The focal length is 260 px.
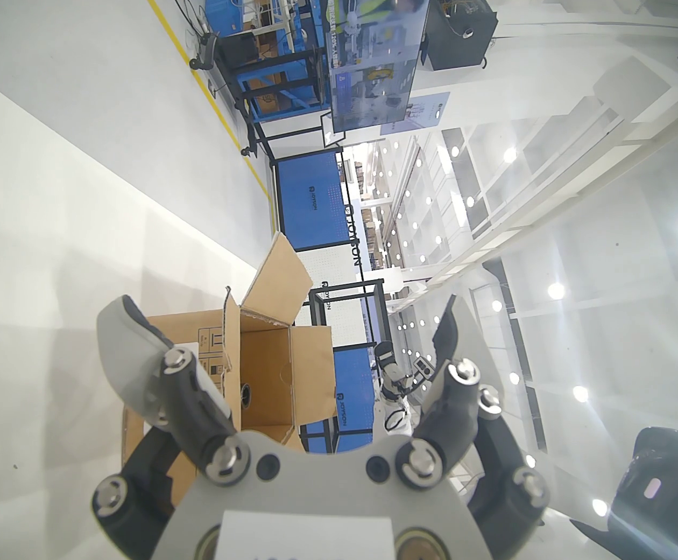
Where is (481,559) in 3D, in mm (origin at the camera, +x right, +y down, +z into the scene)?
(27, 52, 44)

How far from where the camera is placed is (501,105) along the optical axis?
11.550 ft

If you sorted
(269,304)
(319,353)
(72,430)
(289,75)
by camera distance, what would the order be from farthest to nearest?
(289,75) > (319,353) > (269,304) > (72,430)

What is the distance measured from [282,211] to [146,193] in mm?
2512

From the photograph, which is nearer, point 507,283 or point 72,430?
point 72,430

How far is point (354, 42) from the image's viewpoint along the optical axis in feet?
6.986

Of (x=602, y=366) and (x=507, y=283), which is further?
(x=507, y=283)

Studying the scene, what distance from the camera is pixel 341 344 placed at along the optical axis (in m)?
3.338

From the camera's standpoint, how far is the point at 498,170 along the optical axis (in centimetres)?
471.4

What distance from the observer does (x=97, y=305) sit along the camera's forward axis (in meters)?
0.289

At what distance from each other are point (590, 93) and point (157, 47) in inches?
199.61

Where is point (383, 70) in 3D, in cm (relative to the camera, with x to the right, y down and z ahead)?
(42.1, -197.3, 241.2)

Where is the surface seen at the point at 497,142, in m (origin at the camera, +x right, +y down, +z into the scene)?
(2.840, -2.452, 4.673)

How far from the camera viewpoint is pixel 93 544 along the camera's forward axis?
0.706 ft

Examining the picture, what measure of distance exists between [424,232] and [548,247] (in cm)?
243.4

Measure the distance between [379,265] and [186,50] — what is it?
16.762ft

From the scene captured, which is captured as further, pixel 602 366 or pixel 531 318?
pixel 531 318

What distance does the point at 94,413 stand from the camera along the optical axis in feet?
0.852

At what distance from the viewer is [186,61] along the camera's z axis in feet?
5.770

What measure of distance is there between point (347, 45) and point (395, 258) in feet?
15.221

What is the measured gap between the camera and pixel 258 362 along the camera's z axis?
0.603m

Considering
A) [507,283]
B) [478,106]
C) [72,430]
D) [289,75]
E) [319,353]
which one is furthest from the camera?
[507,283]

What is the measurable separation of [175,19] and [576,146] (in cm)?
515.3
